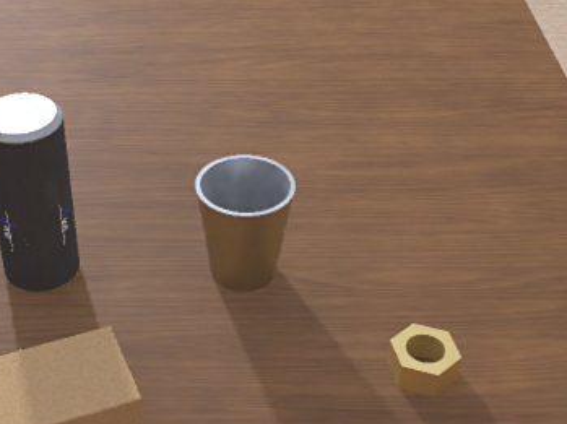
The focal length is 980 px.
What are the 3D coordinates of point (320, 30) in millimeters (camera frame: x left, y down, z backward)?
(-37, -180, -979)

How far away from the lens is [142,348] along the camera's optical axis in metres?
0.637

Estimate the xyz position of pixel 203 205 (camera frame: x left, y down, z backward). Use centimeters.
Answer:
(5.2, -0.4, -64.0)

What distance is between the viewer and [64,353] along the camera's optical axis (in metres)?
0.563

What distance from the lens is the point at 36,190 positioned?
614 mm

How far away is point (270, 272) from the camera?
682 mm

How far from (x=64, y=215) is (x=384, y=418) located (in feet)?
0.795

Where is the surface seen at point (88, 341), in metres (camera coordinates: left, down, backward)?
(0.114, 0.076, -0.571)

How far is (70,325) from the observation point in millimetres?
650

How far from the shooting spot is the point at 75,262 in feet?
2.219

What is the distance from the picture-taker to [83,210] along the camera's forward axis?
0.745 metres

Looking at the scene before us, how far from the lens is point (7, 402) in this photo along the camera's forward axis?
0.533 metres

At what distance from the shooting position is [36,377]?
54.8 centimetres
